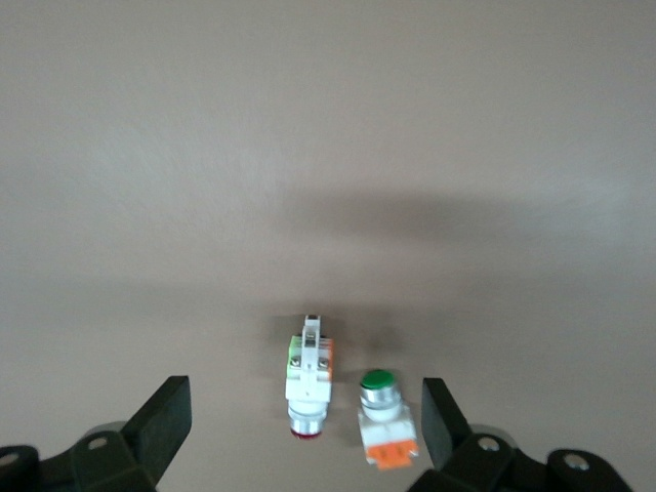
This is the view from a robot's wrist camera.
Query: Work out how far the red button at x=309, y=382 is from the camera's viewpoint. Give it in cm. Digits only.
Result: 27.1
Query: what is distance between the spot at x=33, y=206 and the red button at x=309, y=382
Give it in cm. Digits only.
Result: 23.8
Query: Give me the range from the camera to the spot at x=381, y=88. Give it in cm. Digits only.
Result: 27.7
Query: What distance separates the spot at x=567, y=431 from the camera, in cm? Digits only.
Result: 31.2
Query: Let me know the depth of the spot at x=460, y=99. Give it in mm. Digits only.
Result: 278
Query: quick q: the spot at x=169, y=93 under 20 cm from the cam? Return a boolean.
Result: False
